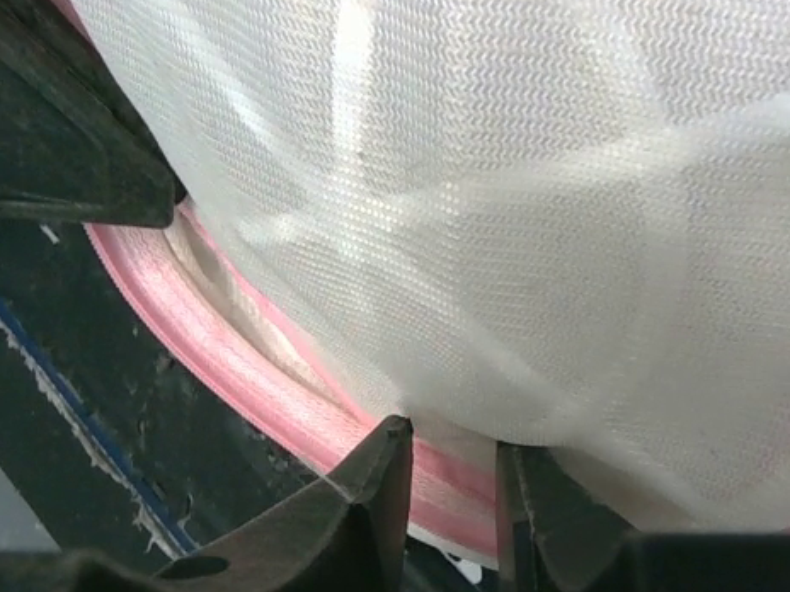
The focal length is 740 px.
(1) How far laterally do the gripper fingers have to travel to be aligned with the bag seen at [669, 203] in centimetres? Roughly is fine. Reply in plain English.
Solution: From here, 3 cm right.
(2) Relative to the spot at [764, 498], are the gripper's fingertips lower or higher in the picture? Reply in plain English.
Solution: In the picture, the gripper's fingertips appear higher than the spot at [764, 498].
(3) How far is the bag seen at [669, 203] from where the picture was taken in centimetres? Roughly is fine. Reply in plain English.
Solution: I'd estimate 10 cm.
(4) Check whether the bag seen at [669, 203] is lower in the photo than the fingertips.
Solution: No.
